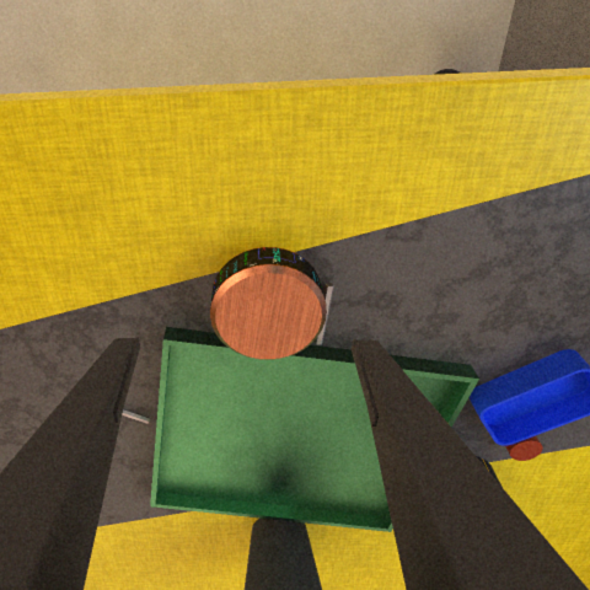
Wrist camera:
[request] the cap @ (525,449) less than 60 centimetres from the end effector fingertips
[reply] yes
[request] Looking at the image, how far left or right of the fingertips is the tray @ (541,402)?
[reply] right: 26.9 centimetres
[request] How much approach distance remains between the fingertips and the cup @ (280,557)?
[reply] around 14.4 centimetres
